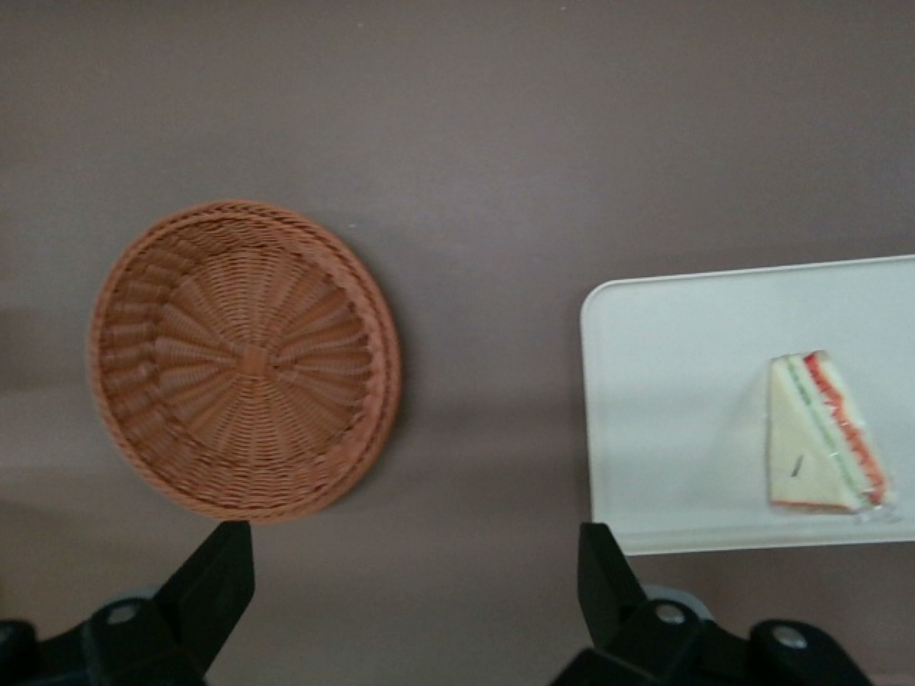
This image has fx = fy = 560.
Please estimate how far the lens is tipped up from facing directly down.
approx. 7°
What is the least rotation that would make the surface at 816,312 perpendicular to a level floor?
approx. 90°
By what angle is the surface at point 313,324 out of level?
approx. 1°
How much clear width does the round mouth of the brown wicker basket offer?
approx. 273 mm
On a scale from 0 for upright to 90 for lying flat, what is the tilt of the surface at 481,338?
approx. 90°
